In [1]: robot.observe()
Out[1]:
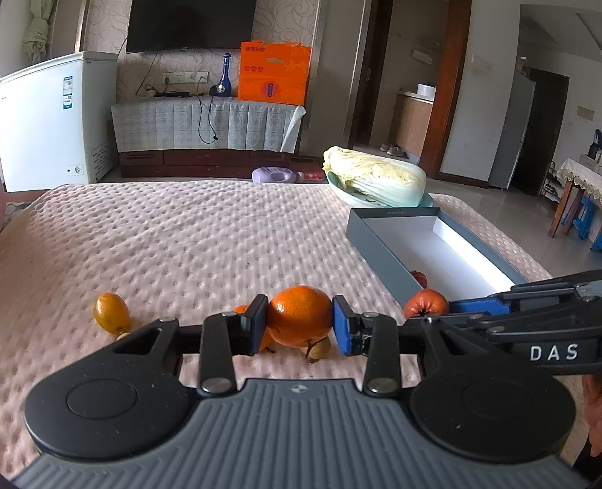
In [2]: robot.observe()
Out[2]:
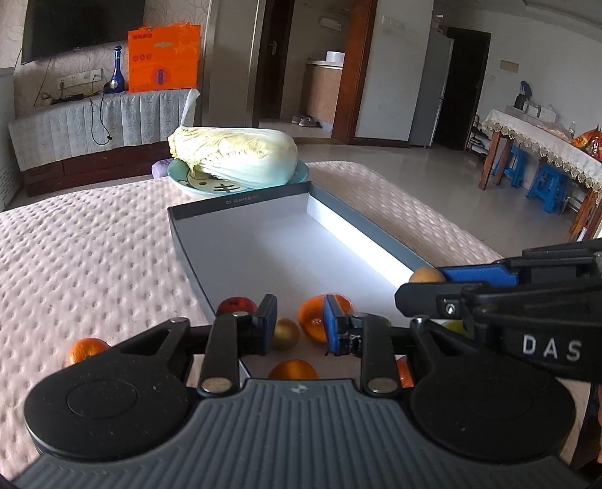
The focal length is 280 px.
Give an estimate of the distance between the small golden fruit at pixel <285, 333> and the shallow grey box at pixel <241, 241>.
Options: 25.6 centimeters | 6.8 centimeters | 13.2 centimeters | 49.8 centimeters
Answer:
13.2 centimeters
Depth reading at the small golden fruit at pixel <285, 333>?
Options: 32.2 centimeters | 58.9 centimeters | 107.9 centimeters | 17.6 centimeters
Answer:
17.6 centimeters
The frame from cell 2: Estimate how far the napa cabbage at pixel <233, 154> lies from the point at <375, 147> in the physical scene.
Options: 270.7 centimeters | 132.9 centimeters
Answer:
270.7 centimeters
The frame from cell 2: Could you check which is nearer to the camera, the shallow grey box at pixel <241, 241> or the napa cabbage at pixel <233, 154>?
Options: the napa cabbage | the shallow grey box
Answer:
the shallow grey box
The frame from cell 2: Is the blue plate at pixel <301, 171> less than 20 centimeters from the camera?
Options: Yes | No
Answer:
No
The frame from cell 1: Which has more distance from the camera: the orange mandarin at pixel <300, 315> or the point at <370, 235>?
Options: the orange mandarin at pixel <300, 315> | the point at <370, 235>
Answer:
the point at <370, 235>
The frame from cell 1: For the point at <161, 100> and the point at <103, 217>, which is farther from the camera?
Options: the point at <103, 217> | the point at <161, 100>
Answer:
the point at <161, 100>
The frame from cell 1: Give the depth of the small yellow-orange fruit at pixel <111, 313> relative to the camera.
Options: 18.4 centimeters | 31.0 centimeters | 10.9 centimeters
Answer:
18.4 centimeters
